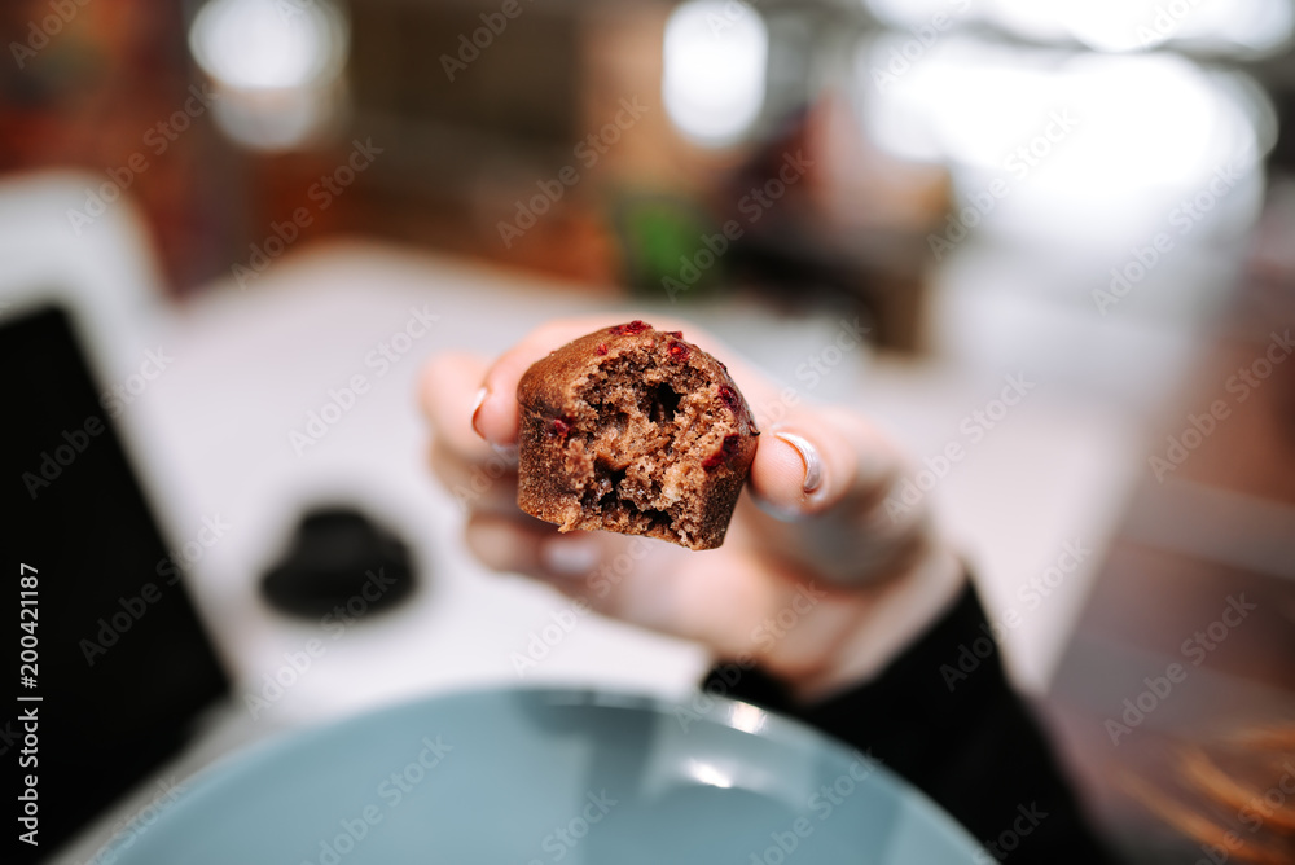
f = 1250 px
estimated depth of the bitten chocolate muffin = 0.251 meters
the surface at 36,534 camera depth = 0.327 meters
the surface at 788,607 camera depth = 0.330 meters
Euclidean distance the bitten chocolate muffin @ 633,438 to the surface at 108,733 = 0.176 meters
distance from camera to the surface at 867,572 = 0.330 meters
